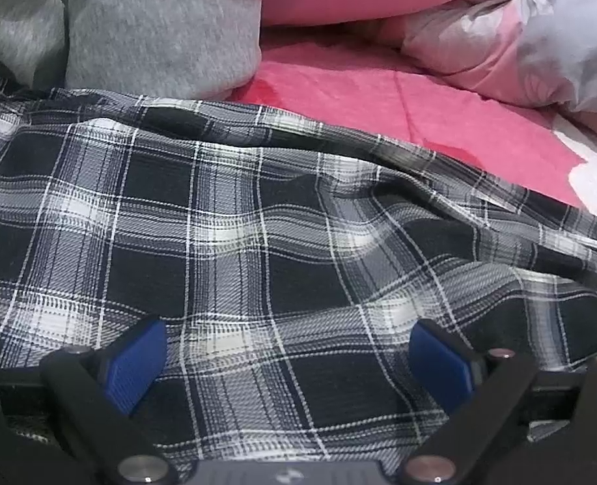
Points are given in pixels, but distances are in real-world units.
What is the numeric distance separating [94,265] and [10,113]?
0.11m

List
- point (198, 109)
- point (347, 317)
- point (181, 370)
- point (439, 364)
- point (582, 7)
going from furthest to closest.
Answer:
point (582, 7) → point (198, 109) → point (347, 317) → point (181, 370) → point (439, 364)

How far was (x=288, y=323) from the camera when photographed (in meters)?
0.16

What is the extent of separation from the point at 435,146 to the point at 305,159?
0.404 feet

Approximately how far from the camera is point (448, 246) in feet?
0.65

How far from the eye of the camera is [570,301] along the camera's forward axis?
0.579ft

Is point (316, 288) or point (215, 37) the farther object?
point (215, 37)

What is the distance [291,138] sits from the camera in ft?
0.79

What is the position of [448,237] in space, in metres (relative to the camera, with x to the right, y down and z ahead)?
(0.064, -0.002, 0.201)

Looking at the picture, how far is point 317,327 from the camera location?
16.3 centimetres

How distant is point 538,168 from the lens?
0.33 meters

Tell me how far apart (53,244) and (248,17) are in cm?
20.5

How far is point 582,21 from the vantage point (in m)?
0.35

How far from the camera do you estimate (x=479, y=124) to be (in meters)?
0.36

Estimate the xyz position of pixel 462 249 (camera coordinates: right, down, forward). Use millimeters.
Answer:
(69, 3, 198)

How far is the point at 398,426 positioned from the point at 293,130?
154 millimetres

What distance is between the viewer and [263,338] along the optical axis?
15.7 centimetres

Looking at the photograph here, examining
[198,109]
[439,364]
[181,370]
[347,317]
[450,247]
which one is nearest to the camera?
[439,364]

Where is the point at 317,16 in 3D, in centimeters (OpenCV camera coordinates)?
(1.7, -19.2, 38.4)

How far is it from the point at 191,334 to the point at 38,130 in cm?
13.2

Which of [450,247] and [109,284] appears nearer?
[109,284]

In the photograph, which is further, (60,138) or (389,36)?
(389,36)

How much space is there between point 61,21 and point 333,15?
24.0cm
